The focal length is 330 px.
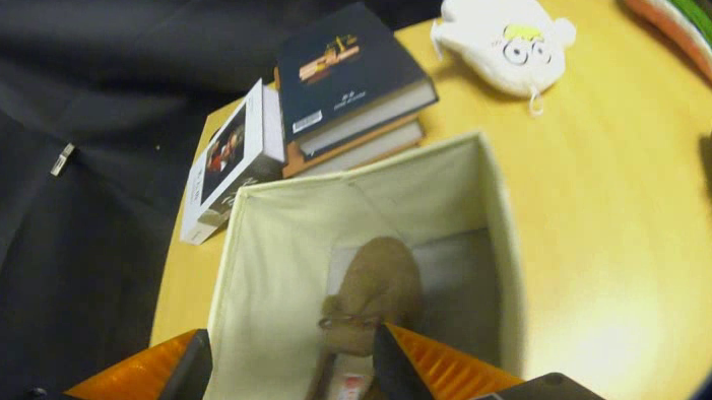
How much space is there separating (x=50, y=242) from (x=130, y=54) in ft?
1.881

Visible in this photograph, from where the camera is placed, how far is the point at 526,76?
0.327 meters

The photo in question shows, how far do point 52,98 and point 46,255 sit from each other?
47.5 centimetres

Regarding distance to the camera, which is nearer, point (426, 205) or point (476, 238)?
point (426, 205)

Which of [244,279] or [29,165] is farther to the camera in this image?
[29,165]

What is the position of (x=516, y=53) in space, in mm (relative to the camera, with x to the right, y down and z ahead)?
(195, -189, 318)

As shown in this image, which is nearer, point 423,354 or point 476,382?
point 476,382

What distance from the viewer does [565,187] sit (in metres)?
0.312

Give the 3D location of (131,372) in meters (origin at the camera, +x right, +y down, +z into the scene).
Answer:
(-0.076, 0.072, 0.083)

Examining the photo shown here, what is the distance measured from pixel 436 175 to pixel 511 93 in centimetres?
27.1

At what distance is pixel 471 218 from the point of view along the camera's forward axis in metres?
0.306

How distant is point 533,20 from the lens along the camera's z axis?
308 mm

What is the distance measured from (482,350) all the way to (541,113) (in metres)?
0.319

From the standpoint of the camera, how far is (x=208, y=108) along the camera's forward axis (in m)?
0.778

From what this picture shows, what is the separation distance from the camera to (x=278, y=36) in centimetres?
62.4

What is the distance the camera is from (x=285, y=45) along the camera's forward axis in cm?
48.0

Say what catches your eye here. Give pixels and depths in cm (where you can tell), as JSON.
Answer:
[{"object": "cream fabric storage box", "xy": [283, 250], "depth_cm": 29.9}, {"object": "white plush toy", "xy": [507, 39], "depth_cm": 31.7}, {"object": "watermelon-slice toy", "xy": [685, 31]}, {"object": "brown suede shoe", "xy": [367, 310]}, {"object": "wooden table", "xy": [608, 229]}]

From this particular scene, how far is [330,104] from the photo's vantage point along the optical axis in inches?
13.66
